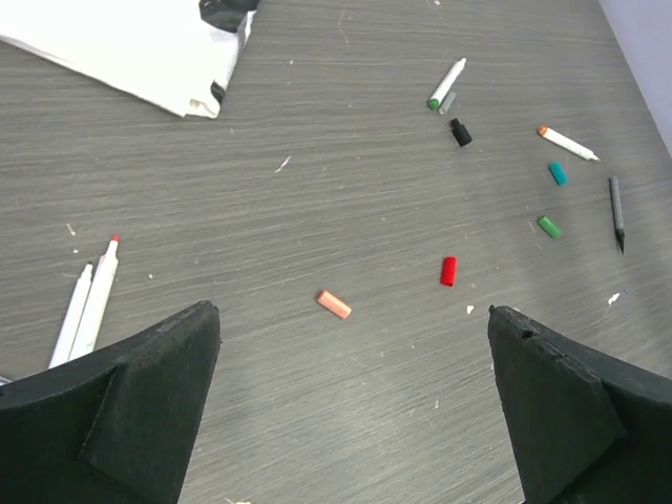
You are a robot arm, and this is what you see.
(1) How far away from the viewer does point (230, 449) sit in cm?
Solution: Roughly 34.7cm
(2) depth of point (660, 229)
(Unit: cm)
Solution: Roughly 64.7cm
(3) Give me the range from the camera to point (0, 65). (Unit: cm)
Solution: Roughly 37.2cm
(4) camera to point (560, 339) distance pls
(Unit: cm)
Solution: Roughly 10.3cm
